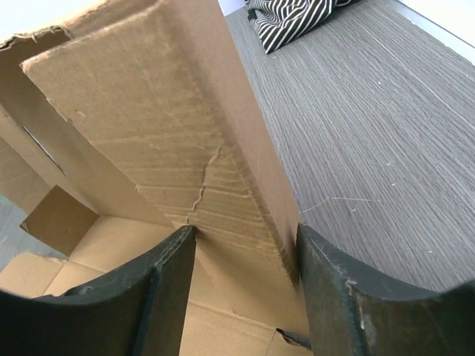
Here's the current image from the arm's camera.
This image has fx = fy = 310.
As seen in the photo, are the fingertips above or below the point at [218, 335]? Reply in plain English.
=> In the photo, the fingertips are above the point at [218, 335].
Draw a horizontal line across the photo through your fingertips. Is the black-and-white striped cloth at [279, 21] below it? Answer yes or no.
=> No.
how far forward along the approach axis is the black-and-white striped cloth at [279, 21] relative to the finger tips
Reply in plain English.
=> The black-and-white striped cloth is 393 mm ahead.
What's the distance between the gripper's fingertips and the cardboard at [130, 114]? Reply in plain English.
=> That's about 77 mm.
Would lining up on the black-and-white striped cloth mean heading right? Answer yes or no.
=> yes
